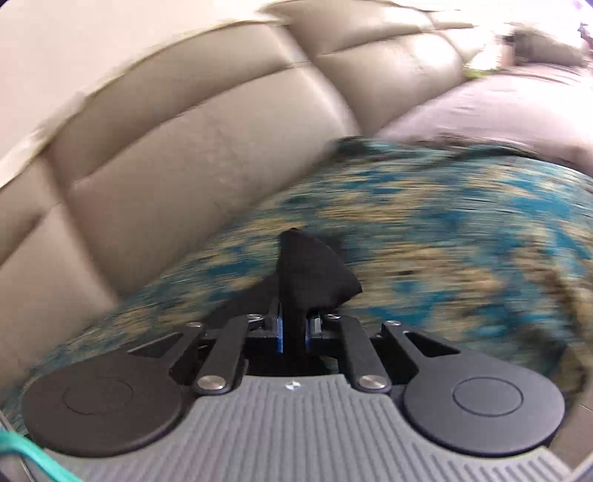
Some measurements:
The photo places the spot at pixel 170,188 at a depth of 471 millimetres.
The photo places the spot at pixel 498,86 at a depth of 530 millimetres.
The photo places the spot at pixel 153,177 at a depth of 463 millimetres.
The photo places the spot at pixel 450,373 at a depth of 54 millimetres.
The photo places the spot at pixel 239,82 at a depth of 539 millimetres.
The photo places the spot at pixel 198,61 at a depth of 499 millimetres.
